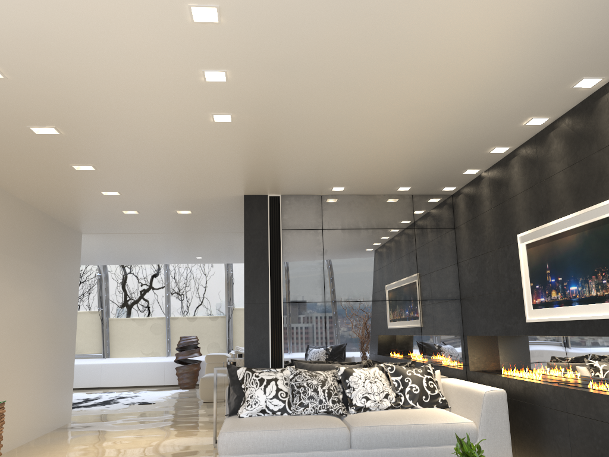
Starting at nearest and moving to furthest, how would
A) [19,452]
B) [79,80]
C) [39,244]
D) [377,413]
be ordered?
[79,80] → [377,413] → [19,452] → [39,244]

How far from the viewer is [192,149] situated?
4.81 metres

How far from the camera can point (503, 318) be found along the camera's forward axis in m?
5.27

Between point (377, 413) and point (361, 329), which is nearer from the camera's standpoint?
point (377, 413)

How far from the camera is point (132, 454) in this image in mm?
5660

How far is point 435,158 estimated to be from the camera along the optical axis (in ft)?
17.2

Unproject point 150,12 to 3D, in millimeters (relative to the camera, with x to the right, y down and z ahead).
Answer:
(-805, -1130, 2763)

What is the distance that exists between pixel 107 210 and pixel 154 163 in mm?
2250

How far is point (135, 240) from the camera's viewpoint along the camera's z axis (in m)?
9.27

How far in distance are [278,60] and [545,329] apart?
10.4 ft

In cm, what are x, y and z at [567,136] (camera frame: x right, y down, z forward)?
(207, -73, 417)

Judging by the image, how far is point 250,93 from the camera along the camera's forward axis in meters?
3.71

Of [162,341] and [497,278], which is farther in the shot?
[162,341]

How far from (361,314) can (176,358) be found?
7.70 metres

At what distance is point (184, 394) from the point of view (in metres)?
11.4

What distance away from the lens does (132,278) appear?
44.3 feet

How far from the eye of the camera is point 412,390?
5.43 m

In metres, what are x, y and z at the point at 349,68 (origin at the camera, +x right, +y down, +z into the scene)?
(0.29, -1.03, 3.40)

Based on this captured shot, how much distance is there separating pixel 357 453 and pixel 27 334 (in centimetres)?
437

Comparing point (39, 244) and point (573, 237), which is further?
point (39, 244)

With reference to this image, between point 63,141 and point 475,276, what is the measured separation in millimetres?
4430

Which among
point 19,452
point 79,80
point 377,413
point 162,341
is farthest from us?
point 162,341

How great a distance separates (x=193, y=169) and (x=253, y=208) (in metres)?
1.17
